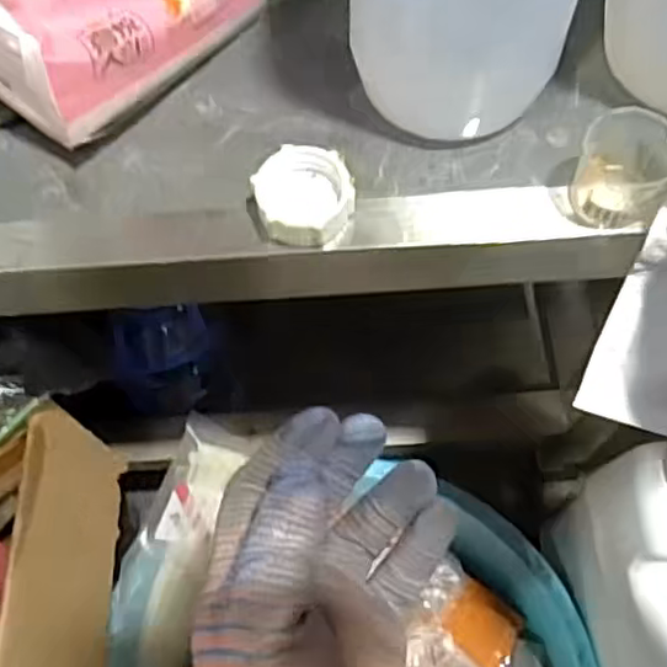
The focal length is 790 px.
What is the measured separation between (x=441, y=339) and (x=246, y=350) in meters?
0.183

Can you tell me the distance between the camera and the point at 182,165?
0.371 metres

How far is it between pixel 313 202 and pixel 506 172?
8.5 cm

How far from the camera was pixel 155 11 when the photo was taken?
32.7 cm

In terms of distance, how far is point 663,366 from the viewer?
34.0cm

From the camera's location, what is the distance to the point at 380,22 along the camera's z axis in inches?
12.47

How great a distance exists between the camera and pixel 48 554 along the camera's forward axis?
1.530ft

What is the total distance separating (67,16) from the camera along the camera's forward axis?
0.307 meters

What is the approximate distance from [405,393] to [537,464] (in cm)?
14.0

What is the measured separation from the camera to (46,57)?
30.1 cm

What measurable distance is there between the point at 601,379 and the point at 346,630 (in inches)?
6.48

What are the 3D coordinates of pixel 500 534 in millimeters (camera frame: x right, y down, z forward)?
(125, 151, 581)

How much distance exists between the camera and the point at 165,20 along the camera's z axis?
328 millimetres

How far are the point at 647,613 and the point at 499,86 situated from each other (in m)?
0.337

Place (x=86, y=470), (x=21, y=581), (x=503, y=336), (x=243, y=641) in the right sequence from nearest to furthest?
(x=243, y=641), (x=21, y=581), (x=86, y=470), (x=503, y=336)

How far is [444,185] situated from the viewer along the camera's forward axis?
341 mm

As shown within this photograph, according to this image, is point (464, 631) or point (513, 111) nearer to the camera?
point (513, 111)

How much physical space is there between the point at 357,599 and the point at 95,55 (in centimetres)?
22.6

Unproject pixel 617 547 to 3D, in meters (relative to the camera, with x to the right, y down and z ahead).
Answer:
(0.187, 0.141, 0.512)

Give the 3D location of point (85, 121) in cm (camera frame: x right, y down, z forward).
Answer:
(-10.2, -8.6, 33.3)

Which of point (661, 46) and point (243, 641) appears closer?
point (243, 641)

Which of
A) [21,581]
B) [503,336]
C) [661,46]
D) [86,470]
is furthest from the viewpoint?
[503,336]

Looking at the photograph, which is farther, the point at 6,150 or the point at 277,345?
the point at 277,345
